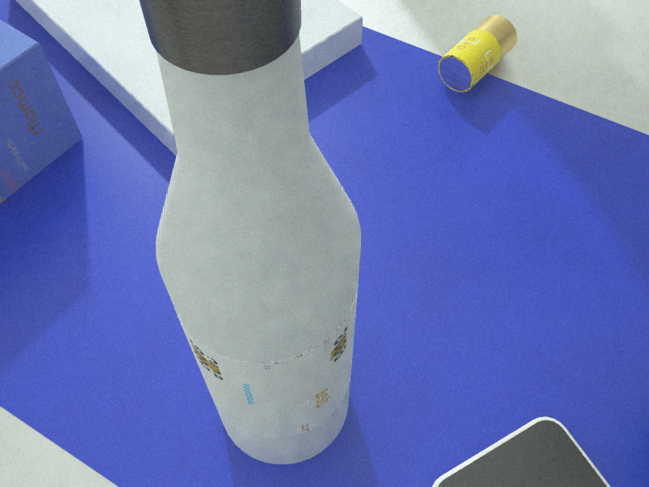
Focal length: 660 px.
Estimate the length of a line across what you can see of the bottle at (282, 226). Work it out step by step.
Real size ~ 5.6 cm
Endpoints: (157, 235), (358, 222)
Apparent size = sqrt((358 - 157)**2 + (235 - 222)**2) = 201 px
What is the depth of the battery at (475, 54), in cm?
41.5
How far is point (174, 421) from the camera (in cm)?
30.4
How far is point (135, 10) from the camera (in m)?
0.427
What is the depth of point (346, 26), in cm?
41.9
